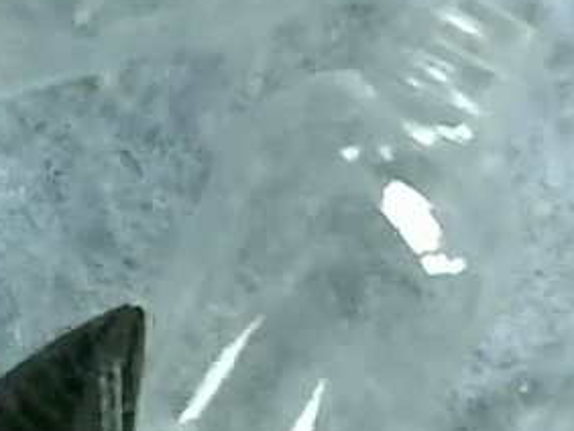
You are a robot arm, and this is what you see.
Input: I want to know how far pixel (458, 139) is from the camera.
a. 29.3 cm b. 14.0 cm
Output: b
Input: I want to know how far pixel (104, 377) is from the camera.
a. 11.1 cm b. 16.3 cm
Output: a
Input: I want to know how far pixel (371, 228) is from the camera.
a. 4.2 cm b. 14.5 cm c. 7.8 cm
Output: b
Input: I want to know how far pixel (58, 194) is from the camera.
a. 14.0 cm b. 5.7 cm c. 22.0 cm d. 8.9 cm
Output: a
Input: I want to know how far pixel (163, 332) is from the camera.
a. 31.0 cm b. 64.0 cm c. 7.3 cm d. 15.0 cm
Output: d
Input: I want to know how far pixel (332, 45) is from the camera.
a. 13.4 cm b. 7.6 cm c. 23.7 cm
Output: a
